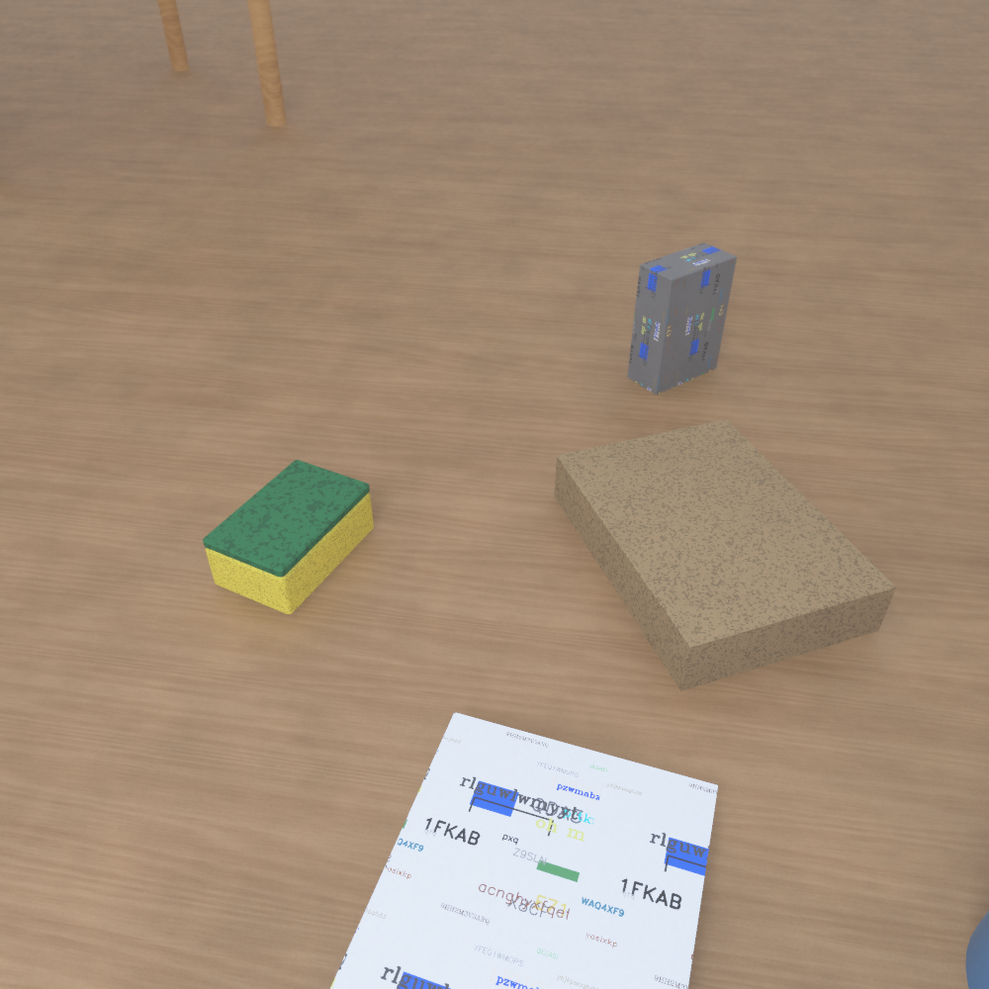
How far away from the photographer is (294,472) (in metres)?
0.528

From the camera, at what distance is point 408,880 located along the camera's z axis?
343 mm

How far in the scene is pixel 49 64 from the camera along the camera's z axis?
147.9cm

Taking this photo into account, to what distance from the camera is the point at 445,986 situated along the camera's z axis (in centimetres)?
31.3

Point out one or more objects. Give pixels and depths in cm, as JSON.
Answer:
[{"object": "sponge", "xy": [290, 535], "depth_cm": 48.3}]

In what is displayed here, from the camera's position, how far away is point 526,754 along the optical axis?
0.389 metres

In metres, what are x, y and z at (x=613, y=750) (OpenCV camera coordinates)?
(0.057, 0.123, 0.416)

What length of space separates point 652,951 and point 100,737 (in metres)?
0.274

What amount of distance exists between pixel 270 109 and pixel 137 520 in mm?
846

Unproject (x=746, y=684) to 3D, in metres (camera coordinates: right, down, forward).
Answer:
(0.130, 0.098, 0.447)

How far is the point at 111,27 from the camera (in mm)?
1721

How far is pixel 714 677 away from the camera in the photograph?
44.6 centimetres

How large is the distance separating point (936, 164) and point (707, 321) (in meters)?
0.642

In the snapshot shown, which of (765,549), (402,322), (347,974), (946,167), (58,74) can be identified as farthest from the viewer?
(58,74)

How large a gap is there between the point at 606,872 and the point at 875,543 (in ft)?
0.955

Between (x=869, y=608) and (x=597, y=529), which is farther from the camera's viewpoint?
(x=597, y=529)

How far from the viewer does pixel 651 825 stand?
1.188 feet

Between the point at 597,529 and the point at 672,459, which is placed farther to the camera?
the point at 672,459
